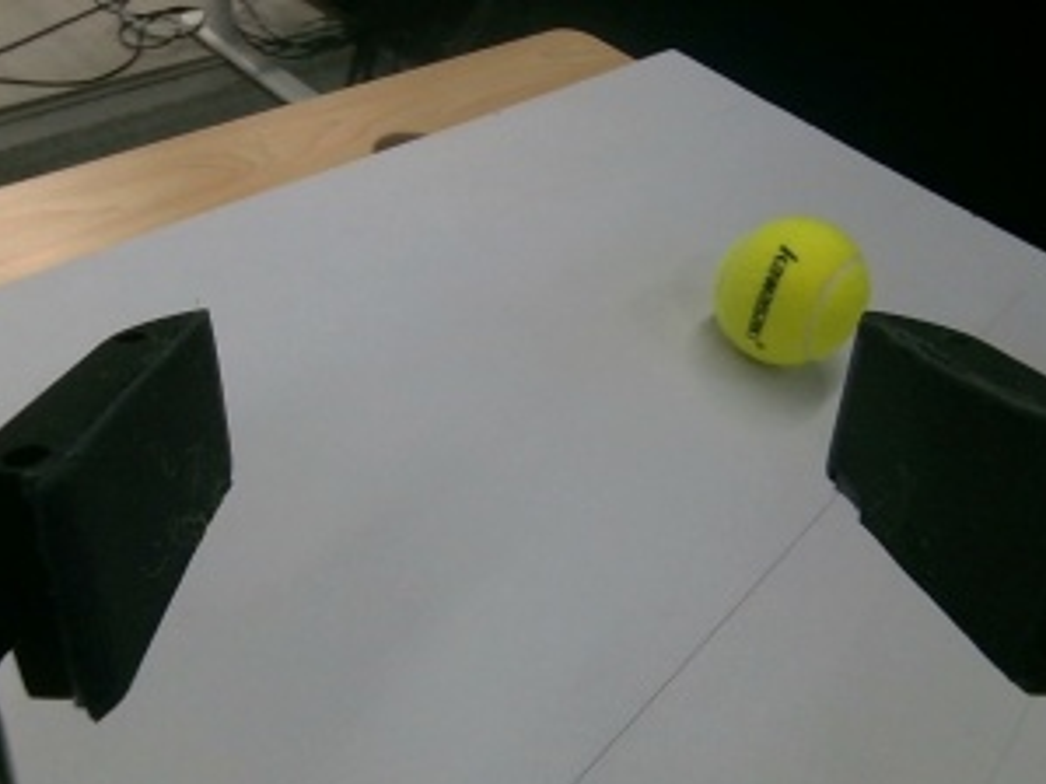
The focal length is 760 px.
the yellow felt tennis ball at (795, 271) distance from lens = 31.8 cm.
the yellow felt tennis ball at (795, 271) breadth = 6.2 cm.
